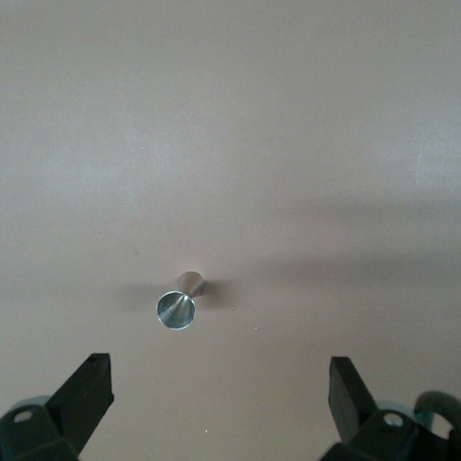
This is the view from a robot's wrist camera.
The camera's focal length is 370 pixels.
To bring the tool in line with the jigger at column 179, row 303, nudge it left.
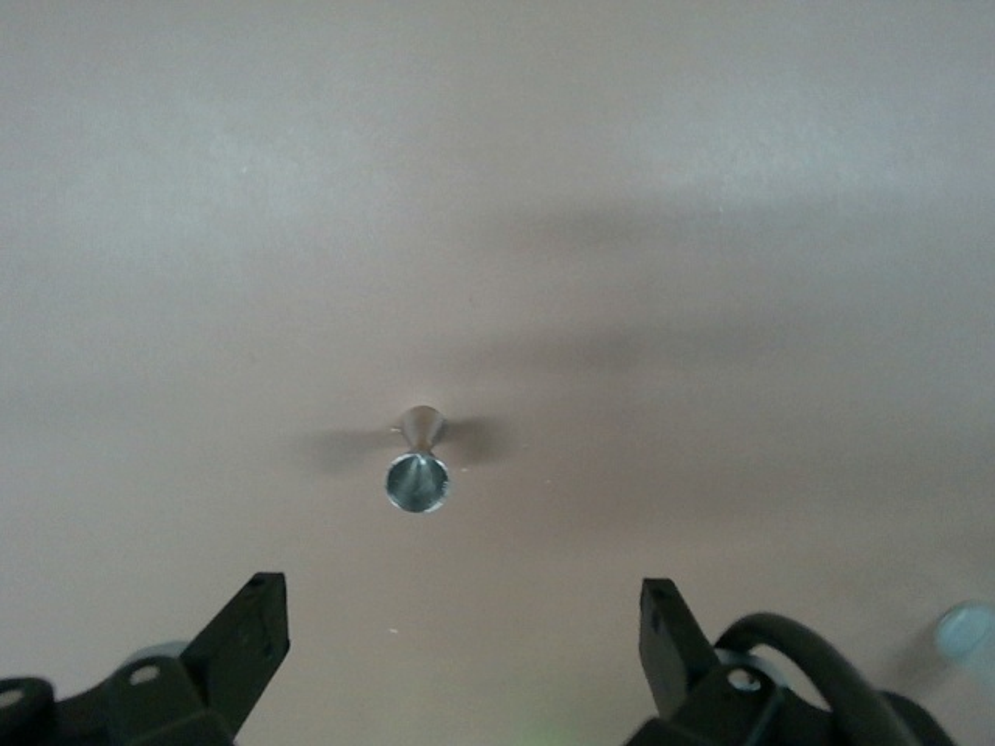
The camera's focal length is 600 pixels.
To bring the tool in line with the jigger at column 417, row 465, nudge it left.
